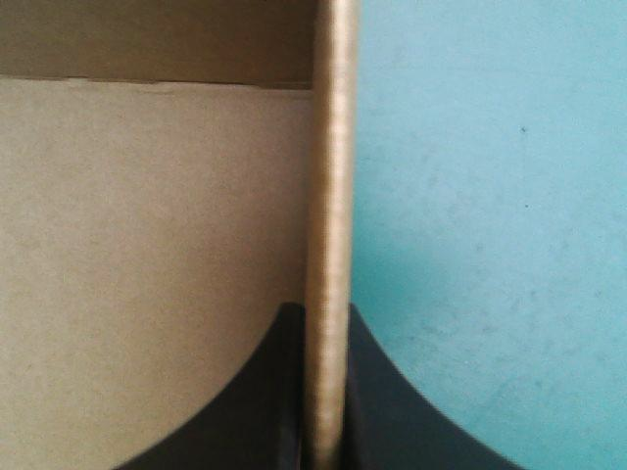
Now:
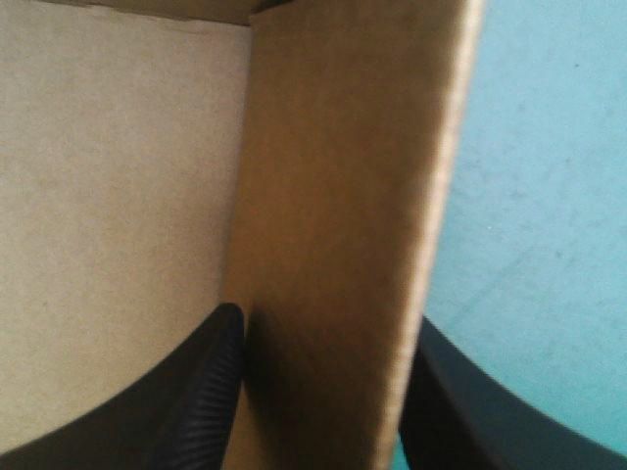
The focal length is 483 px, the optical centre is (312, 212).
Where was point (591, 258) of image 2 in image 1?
[571, 386]
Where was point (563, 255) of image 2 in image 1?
[543, 384]
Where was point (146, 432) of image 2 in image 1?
on the gripper
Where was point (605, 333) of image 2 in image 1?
[597, 459]
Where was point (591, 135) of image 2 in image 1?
[551, 268]
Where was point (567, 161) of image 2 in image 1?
[532, 293]
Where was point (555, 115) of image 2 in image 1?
[514, 251]
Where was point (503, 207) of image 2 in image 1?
[476, 341]
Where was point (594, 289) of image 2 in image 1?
[579, 416]
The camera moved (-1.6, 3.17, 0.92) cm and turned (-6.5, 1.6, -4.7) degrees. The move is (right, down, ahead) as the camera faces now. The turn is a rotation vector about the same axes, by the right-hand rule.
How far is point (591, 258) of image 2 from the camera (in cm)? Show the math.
In image 1: (571, 386)
Lens distortion: small
Without the rotation = (571, 386) rotated by (6.5, -1.6, 4.7) degrees = (533, 343)
Parallax in y = 343 - 258 = 85 px
Pixels from centre = 343 - 212 = 131 px
Depth = (focal length × move down - pixels from centre × move ahead) / parallax = (483 × 3.17 - 131 × 0.92) / 85 = (1531.11 - 120.52) / 85 = 1410.59 / 85 = 16.6 cm
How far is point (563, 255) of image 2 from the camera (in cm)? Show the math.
In image 1: (543, 384)
Lens distortion: small
Without the rotation = (543, 384) rotated by (6.5, -1.6, 4.7) degrees = (507, 339)
Parallax in y = 339 - 255 = 84 px
Pixels from centre = 339 - 212 = 127 px
Depth = (focal length × move down - pixels from centre × move ahead) / parallax = (483 × 3.17 - 127 × 0.92) / 84 = (1531.11 - 116.84) / 84 = 1414.27 / 84 = 16.8 cm
